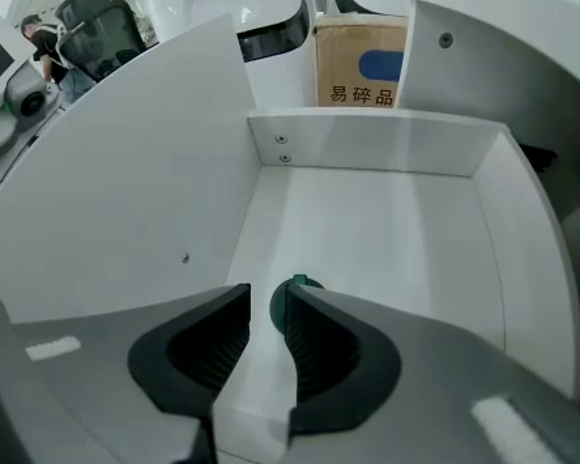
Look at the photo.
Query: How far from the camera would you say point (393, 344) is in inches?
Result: Its depth is about 2.3 inches.
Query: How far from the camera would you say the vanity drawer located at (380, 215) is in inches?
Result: Its depth is about 8.3 inches.
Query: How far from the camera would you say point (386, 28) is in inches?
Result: Its depth is about 9.5 inches.
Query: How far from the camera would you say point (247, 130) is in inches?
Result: Its depth is about 7.8 inches.
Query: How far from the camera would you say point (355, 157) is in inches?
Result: Its depth is about 8.6 inches.
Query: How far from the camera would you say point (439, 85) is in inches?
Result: Its depth is about 5.5 inches.
